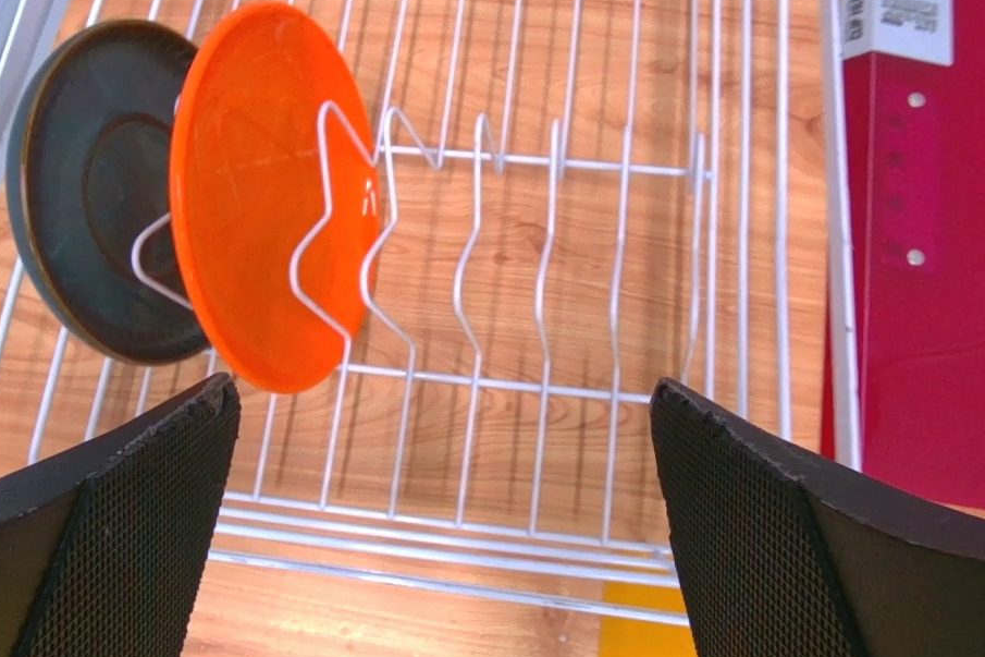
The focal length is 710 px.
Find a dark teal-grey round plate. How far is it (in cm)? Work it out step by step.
Pixel: (90, 126)
Edges: (96, 24), (110, 356)
Apparent size = sqrt((110 - 96)**2 + (356 - 24)**2) = 332 px
Physical size ~ 12.8 cm
Distance = focal length * physical size / apparent size = 710 * 12.8 / 332 = 27.4 cm
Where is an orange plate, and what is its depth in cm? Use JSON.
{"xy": [269, 70], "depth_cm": 27.3}
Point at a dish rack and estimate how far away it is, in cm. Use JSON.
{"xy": [564, 37], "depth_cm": 38.9}
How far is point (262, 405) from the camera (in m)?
0.34
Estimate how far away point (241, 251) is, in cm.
25.9
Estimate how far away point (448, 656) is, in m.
0.31
